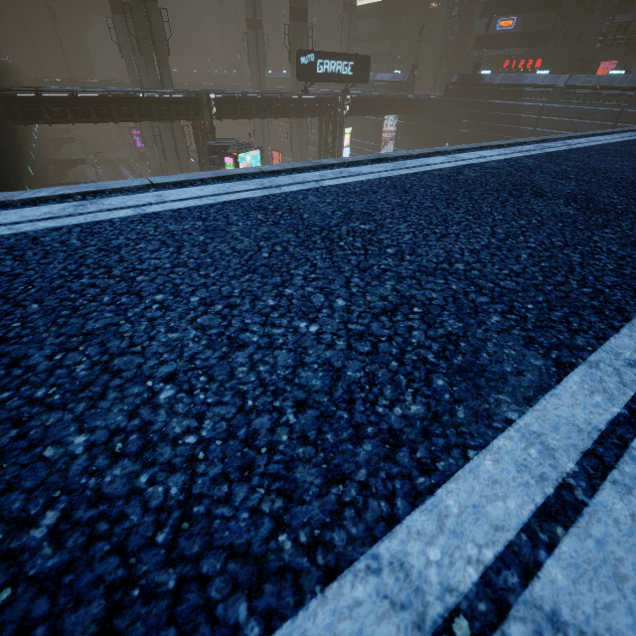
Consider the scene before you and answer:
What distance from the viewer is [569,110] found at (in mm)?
27422

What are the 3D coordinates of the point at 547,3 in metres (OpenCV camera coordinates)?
(24.29, -33.35, 33.72)

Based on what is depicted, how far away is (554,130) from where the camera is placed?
94.5 feet

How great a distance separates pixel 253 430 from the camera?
1.02 meters

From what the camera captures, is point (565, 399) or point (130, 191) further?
point (130, 191)

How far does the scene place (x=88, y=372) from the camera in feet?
3.93

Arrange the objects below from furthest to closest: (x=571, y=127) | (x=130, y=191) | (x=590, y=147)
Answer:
(x=571, y=127)
(x=590, y=147)
(x=130, y=191)

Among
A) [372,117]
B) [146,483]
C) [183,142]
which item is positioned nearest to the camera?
[146,483]

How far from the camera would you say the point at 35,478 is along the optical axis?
34.7 inches

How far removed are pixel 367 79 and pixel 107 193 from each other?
34.0 m

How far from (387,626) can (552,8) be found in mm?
53412

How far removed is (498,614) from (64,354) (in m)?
1.60

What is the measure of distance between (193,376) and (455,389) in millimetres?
983

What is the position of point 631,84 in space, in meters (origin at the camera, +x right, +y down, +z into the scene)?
(24.11, -17.92, 24.45)

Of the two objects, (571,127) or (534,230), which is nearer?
(534,230)

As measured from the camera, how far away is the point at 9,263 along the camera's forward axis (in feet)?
6.07

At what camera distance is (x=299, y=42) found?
3600cm

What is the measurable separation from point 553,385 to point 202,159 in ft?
113

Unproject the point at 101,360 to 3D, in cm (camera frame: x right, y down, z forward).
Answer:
(-85, 17, 125)

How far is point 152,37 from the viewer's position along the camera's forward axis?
2873cm

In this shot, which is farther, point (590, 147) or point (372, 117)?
point (372, 117)

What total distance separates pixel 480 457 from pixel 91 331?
158 cm

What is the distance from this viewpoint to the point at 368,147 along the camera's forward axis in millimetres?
47406
